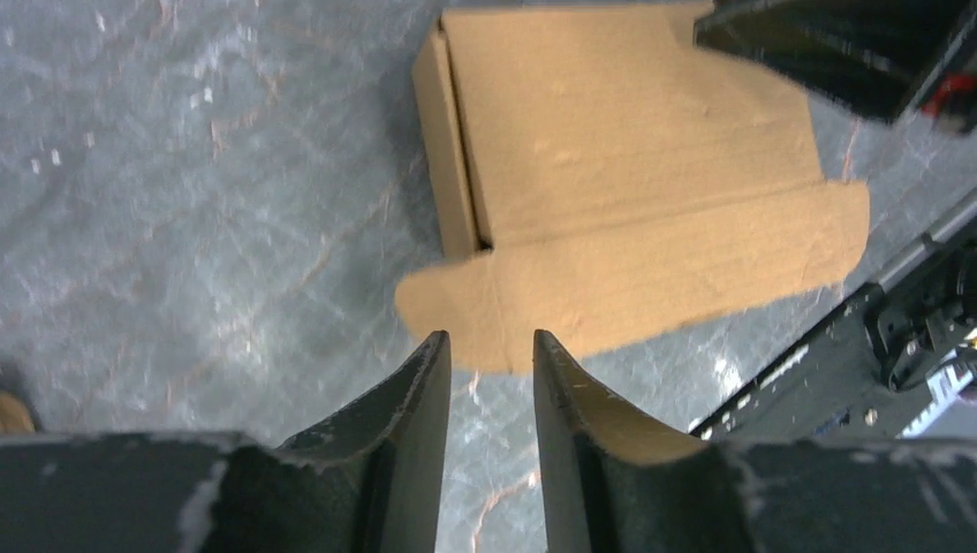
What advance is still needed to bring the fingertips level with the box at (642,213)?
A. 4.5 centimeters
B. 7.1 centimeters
B.
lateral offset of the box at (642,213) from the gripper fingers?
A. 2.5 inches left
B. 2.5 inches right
B.
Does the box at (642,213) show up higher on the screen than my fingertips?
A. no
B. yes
B.
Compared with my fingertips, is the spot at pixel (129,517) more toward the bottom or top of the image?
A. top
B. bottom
B.
